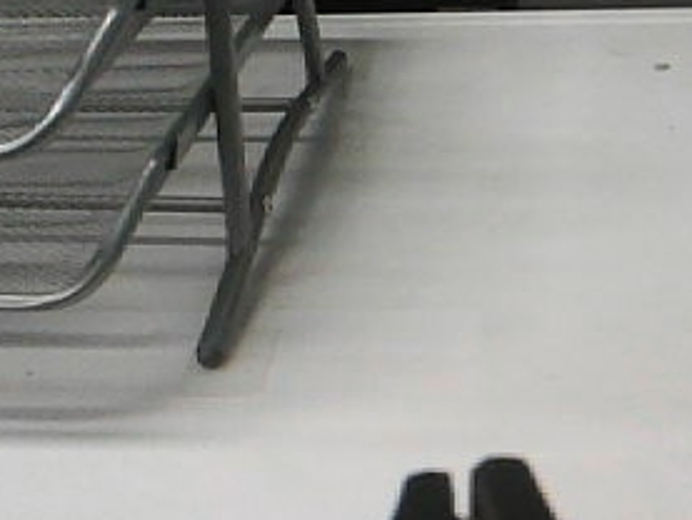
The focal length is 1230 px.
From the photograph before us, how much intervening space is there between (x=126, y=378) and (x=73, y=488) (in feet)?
0.182

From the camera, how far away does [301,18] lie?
0.610 meters

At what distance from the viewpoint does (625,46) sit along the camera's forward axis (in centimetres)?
66.5

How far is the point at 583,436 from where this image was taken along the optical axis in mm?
393

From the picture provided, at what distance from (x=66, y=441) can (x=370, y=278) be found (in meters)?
0.133

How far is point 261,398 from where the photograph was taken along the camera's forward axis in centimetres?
42.6

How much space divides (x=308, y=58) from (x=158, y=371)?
0.231 meters

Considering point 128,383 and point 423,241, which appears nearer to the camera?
point 128,383

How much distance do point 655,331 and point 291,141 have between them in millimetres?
198

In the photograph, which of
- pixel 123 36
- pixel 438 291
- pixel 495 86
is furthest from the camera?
pixel 495 86

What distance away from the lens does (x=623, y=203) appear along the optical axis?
0.519 metres

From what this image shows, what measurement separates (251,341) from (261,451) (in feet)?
0.203

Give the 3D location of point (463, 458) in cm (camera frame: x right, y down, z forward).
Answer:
(3.7, 6.3, 39.0)

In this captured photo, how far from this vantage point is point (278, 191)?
1.826 ft

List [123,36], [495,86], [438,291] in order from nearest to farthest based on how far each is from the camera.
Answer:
[123,36], [438,291], [495,86]

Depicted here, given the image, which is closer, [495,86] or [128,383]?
[128,383]

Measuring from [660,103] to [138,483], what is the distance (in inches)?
13.22

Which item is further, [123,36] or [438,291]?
[438,291]

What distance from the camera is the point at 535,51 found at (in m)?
0.669

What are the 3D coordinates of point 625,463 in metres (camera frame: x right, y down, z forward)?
(0.087, 0.064, 0.381)

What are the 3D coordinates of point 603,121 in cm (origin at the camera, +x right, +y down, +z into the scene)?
(12.5, -6.7, 58.8)

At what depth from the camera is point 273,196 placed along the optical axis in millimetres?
552

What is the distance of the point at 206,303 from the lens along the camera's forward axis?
48.0 centimetres
